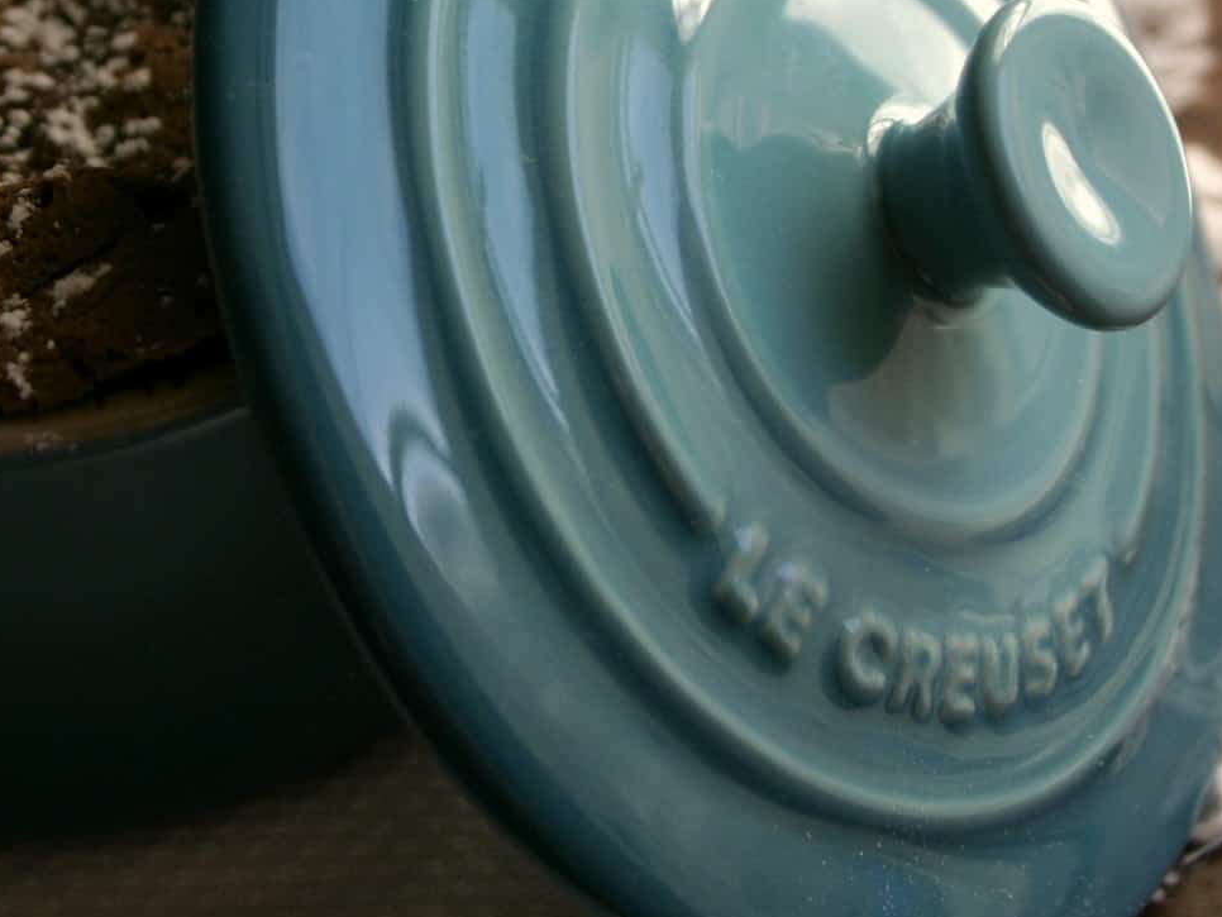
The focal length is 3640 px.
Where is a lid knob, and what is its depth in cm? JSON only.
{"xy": [1045, 171], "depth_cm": 25.1}
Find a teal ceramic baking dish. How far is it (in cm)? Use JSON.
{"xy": [490, 359], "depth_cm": 24.2}
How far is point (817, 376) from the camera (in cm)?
25.6
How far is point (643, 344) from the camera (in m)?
0.25
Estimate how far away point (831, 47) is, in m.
0.27
